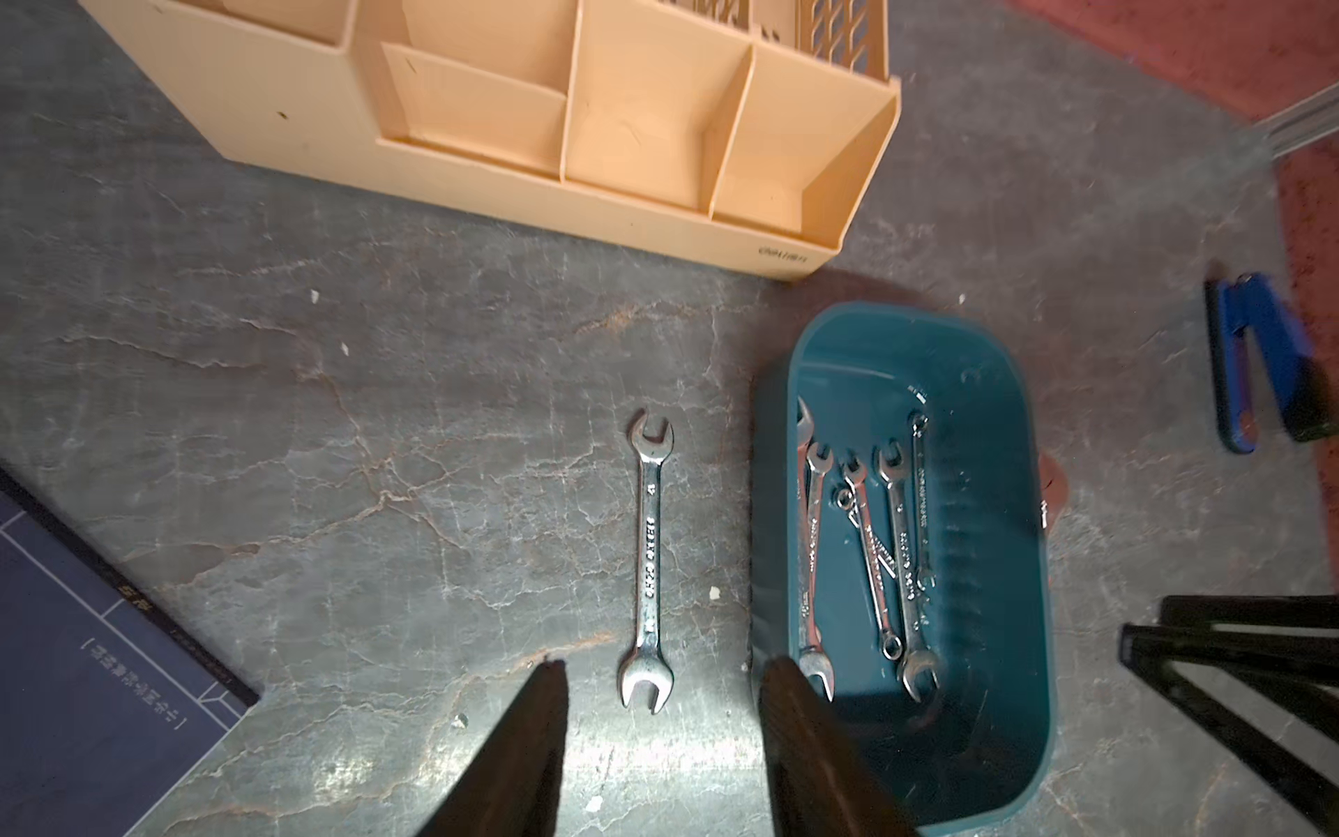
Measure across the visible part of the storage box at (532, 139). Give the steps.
Real size ≈ 33.0 cm
Edges: (208, 139), (887, 139)
Apparent size = 887 − 208 = 679 px
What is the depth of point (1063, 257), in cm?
41.0
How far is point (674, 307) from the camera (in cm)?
29.4
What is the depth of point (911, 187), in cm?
36.8
